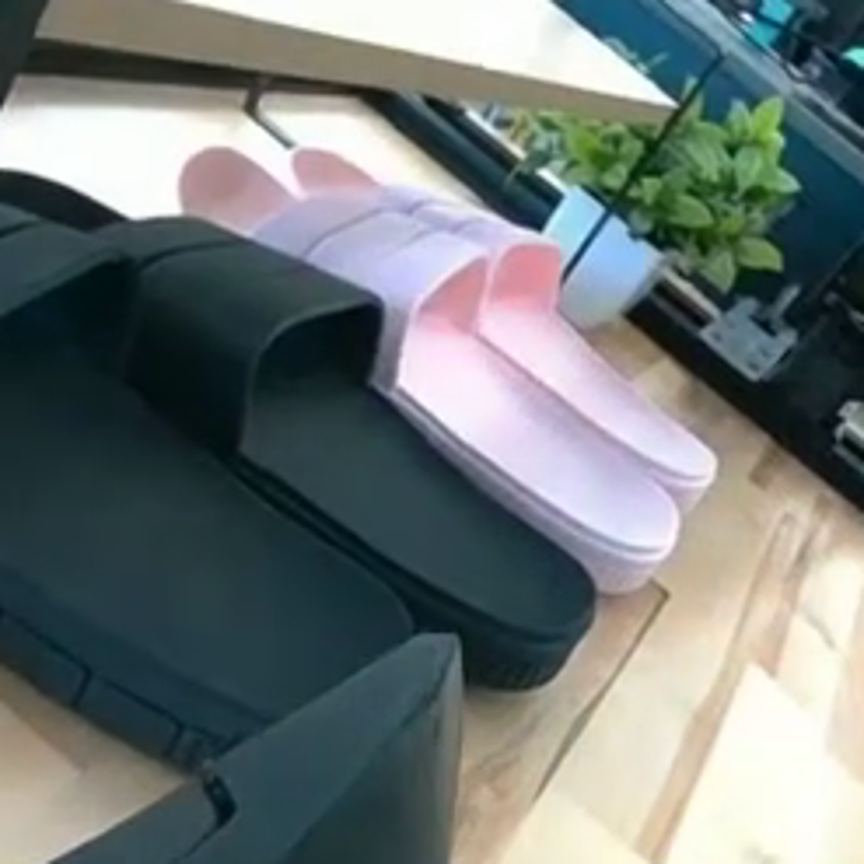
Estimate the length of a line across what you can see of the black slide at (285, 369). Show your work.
True span ≈ 22.2 cm
Endpoints: (87, 197), (585, 631)
Span in pixels = √((585 − 87)² + (631 − 197)²) = 661 px
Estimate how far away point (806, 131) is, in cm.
95.1
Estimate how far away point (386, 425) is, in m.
0.40
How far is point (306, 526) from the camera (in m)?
0.34
